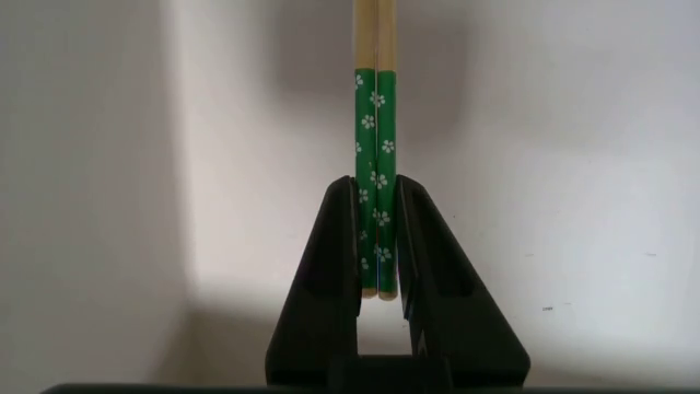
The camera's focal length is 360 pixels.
Calculate the distance from the surface at (x=418, y=140) to the surface at (x=578, y=152). Roughly is fine. Reply in plain English. -> About 70 millimeters.
I'd like the distance from the camera to the surface at (x=591, y=263). Roughly is fine. Reply in plain English. -> Around 173 millimeters.
how about the surface at (x=578, y=152), is it farther than 60 millimeters from the camera
(yes/no) -> Yes.
Checking: how far is the surface at (x=316, y=188) from my camera right now? Roughly is fine. Reply in plain English. -> About 187 millimeters from the camera.
